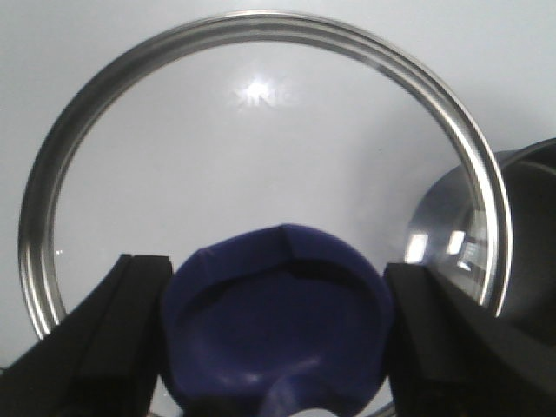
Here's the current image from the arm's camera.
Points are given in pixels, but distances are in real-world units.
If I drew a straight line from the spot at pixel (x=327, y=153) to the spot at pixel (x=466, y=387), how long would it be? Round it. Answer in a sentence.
In the real scene, the spot at pixel (x=327, y=153) and the spot at pixel (x=466, y=387) are separated by 25cm, point to point.
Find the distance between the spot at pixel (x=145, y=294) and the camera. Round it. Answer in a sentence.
In camera coordinates, the spot at pixel (x=145, y=294) has a depth of 9cm.
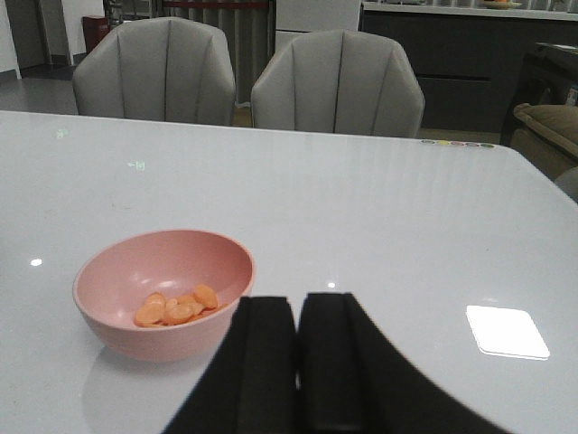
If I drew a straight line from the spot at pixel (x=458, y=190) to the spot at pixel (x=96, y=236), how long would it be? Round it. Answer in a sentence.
In the real scene, the spot at pixel (x=458, y=190) and the spot at pixel (x=96, y=236) are separated by 50cm, point to point.
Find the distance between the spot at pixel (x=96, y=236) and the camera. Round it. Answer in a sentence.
In camera coordinates, the spot at pixel (x=96, y=236) has a depth of 50cm.
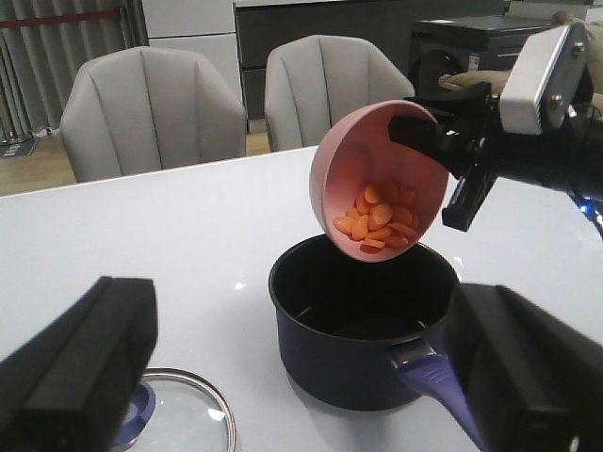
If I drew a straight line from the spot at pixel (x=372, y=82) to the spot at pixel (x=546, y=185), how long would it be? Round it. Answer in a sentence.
In the real scene, the spot at pixel (x=372, y=82) and the spot at pixel (x=546, y=185) are separated by 118cm, point to point.
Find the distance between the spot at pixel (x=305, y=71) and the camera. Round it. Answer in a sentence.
In camera coordinates, the spot at pixel (x=305, y=71) has a depth of 142cm.
